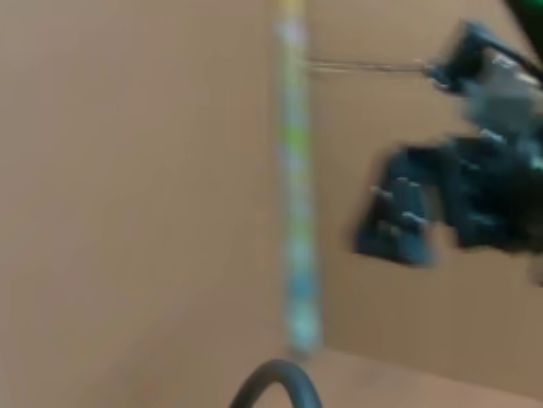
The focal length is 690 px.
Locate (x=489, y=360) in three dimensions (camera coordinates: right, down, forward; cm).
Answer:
(30.9, 22.1, 93.8)

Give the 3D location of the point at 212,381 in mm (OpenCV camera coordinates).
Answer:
(-74, 227, 871)

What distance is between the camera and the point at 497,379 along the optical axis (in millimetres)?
939

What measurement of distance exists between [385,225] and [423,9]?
51.4 centimetres

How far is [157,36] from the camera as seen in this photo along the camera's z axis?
0.71 metres

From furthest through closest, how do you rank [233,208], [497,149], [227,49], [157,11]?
[233,208] > [227,49] > [157,11] > [497,149]

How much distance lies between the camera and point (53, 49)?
60.9 cm

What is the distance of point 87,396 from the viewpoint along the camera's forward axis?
690mm

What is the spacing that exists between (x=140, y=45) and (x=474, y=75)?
0.38 metres

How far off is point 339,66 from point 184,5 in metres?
0.25

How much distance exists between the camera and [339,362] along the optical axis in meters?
1.05

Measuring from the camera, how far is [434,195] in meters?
0.39

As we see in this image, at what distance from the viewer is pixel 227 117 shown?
0.83 m

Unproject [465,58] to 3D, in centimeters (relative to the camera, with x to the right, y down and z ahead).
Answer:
(11.8, -8.8, 41.6)

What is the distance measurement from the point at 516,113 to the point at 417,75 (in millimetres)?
490

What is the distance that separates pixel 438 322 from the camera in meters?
0.96

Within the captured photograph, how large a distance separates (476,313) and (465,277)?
0.179ft

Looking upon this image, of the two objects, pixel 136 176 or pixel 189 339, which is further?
pixel 189 339

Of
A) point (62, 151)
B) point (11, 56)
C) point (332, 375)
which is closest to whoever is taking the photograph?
point (11, 56)

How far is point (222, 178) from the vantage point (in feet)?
2.75

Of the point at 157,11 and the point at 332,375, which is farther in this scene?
the point at 332,375

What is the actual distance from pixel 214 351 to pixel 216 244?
14.0cm

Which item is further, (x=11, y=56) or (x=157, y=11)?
(x=157, y=11)
